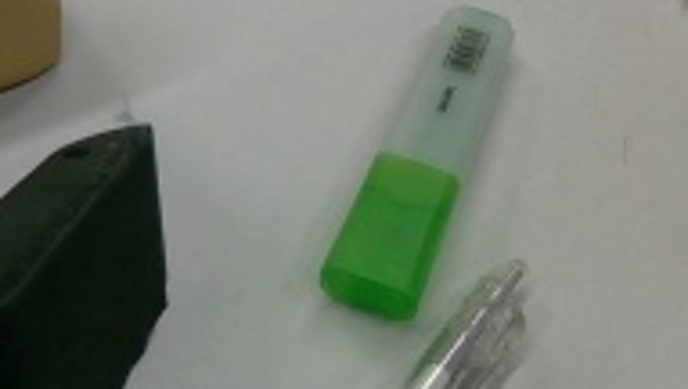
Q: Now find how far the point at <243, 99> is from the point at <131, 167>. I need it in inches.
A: Approx. 6.0 in.
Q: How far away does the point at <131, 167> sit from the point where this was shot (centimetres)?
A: Approx. 8.7 cm.
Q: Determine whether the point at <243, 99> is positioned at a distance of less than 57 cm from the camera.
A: Yep.
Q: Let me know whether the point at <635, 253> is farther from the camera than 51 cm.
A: Nope.
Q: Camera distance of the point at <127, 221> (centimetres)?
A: Approx. 8.6 cm.
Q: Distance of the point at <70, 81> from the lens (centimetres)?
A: Approx. 23.7 cm.
